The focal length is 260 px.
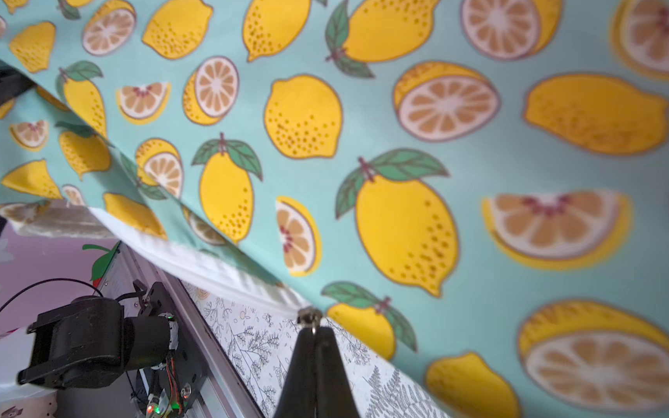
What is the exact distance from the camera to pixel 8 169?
12.7 cm

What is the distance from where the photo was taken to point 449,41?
7.8 centimetres

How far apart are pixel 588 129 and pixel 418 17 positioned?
0.174 feet

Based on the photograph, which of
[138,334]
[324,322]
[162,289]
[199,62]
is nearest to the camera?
[199,62]

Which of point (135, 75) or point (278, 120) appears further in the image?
point (135, 75)

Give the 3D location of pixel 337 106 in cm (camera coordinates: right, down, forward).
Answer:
(0.0, -3.0, 8.2)

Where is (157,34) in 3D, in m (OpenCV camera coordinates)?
(-0.079, -0.072, 0.108)

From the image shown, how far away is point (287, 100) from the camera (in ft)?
0.286

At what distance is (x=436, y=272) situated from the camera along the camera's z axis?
0.074m

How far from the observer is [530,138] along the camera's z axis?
7.1 cm

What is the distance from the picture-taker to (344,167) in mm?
80

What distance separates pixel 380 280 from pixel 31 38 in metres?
0.201

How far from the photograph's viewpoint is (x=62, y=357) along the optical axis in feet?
0.853

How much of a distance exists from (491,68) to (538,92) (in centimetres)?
1.3

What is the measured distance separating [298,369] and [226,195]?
0.059 m

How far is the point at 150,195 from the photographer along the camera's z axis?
0.374 feet

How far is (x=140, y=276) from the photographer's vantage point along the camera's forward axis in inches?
18.75

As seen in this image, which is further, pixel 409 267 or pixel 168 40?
pixel 168 40

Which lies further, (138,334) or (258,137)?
(138,334)

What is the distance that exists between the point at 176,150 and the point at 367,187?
0.079 meters

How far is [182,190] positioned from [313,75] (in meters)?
0.065

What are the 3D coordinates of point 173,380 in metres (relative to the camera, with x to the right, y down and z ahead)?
(-0.219, 0.216, 0.344)

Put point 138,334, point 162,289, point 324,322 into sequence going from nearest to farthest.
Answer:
point 324,322 < point 138,334 < point 162,289
